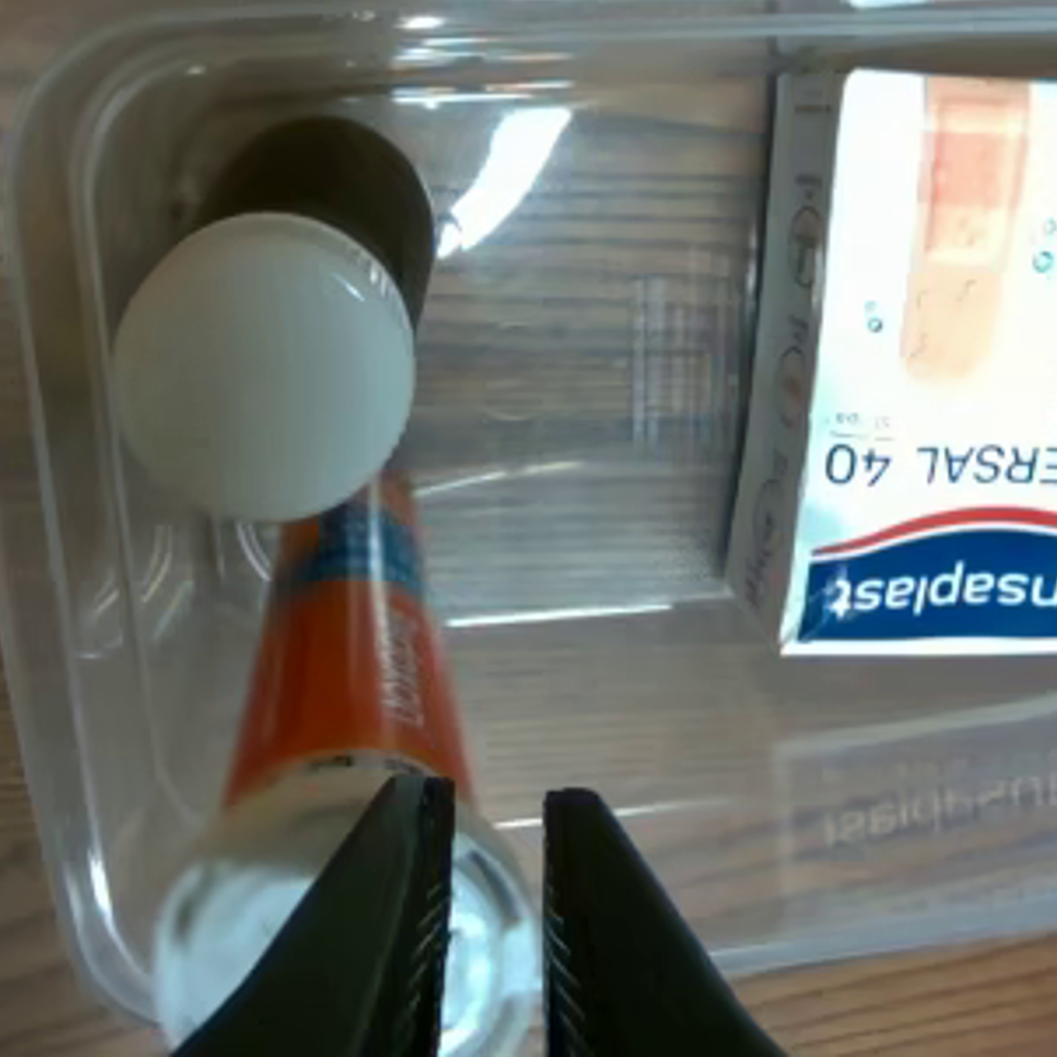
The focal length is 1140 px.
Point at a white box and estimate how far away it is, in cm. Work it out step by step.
Position in the image: (1002, 215)
Edges: (966, 654), (1027, 87)
Size in the image = √((1027 - 966)² + (654 - 87)²) = 570 px
Actual size ≈ 10.5 cm
Depth = focal length · actual size / size in the image = 1140 · 10.5 / 570 = 21.0 cm
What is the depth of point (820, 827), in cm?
27.5
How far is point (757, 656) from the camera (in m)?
0.26
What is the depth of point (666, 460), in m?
0.24
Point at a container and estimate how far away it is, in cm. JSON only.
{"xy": [873, 806], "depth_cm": 27.6}
